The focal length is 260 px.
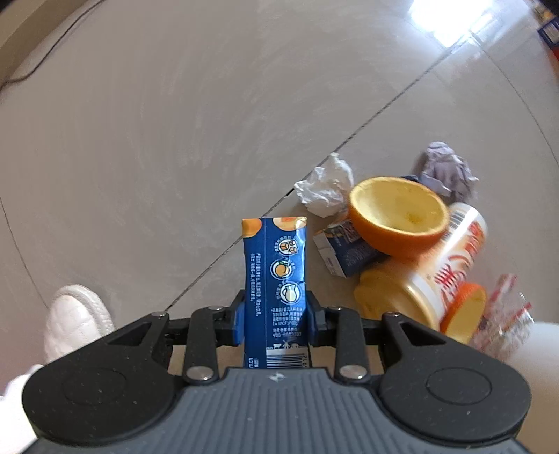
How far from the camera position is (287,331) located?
11.4 cm

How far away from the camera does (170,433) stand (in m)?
0.038

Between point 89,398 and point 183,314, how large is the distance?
21.5cm

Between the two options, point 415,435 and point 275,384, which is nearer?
point 415,435

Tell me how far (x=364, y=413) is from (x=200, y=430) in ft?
0.117

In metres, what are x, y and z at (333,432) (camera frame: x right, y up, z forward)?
(0.011, -0.040, 0.041)

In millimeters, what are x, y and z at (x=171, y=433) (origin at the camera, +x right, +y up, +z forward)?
(-22, -41, 38)

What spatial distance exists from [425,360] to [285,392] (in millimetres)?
41

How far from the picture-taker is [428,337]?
7.6 centimetres

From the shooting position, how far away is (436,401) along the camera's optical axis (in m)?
0.043

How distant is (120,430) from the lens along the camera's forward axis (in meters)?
0.034

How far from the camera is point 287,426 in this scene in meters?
0.044

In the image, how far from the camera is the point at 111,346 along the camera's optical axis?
6.3cm

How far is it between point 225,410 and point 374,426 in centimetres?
3.3

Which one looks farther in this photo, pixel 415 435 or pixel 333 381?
pixel 333 381

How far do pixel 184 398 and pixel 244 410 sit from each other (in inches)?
0.58

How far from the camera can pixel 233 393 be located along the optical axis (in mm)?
54

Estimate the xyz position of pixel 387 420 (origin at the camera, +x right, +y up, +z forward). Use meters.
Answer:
(0.024, -0.040, 0.042)

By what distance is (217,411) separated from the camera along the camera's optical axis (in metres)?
0.047
